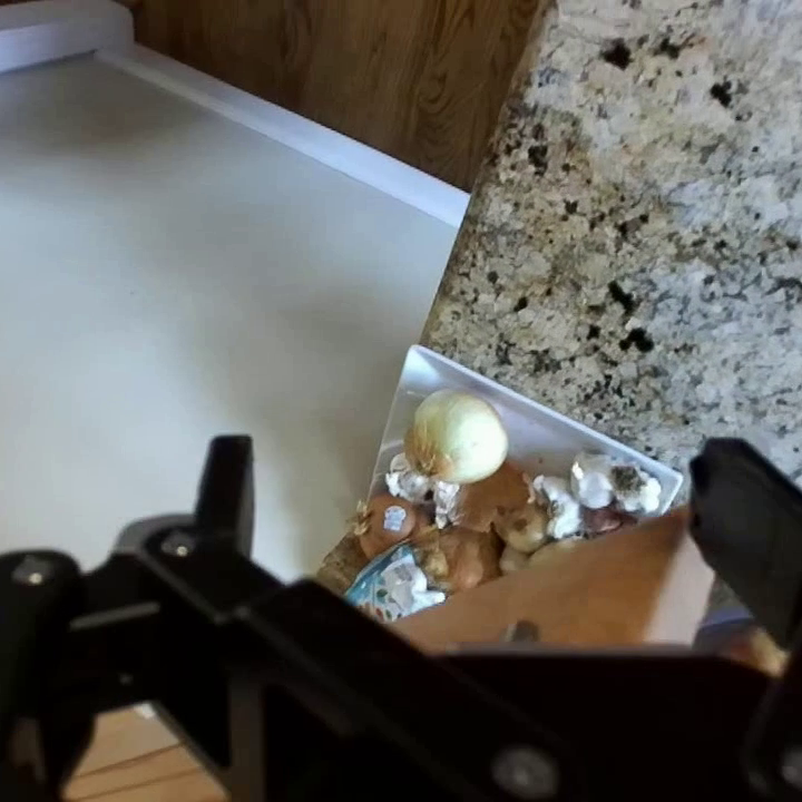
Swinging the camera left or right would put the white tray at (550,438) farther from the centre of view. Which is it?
left
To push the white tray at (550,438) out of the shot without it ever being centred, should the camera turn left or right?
left
